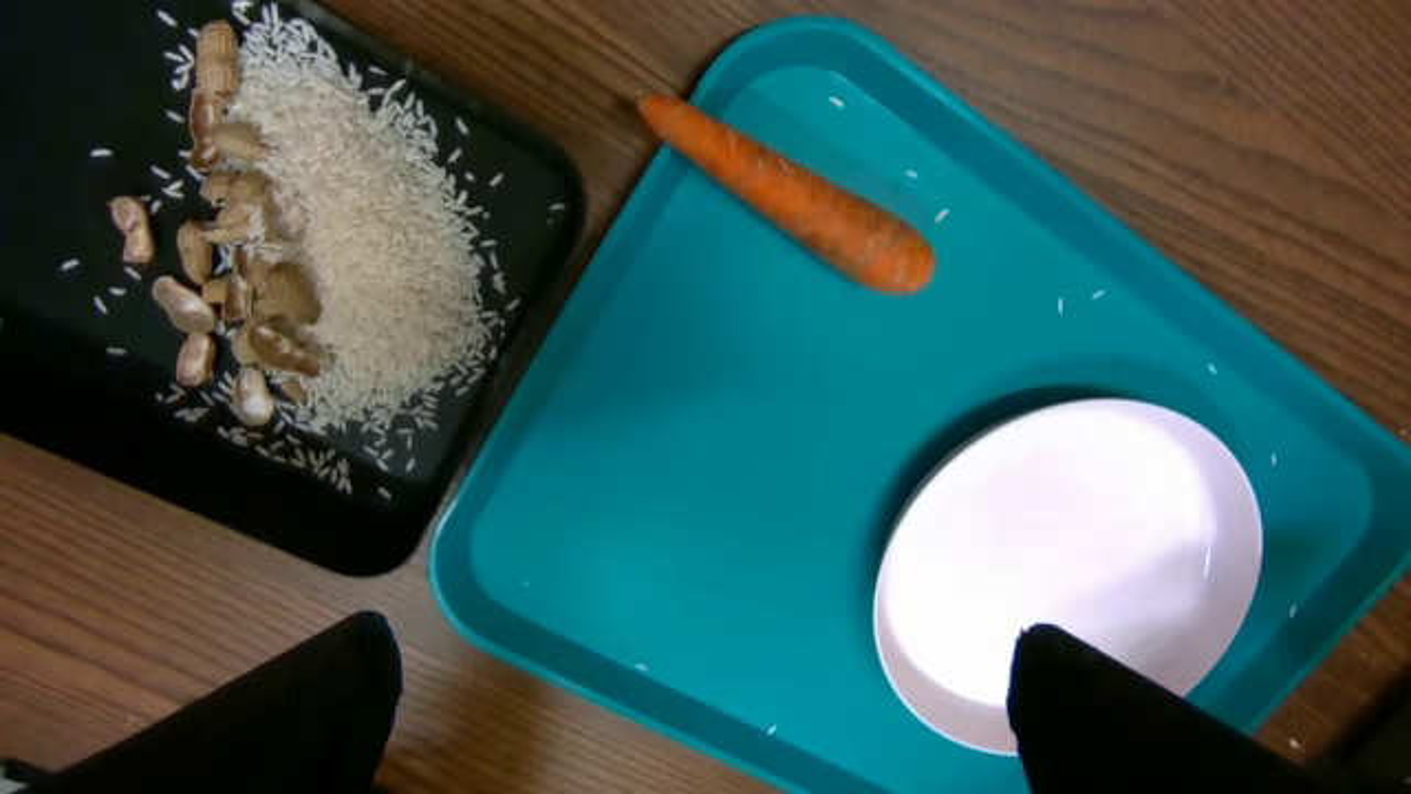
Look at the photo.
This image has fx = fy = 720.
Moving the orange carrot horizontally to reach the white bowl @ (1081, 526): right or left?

right

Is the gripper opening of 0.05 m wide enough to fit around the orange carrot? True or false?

true

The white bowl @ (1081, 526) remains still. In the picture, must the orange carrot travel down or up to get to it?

down

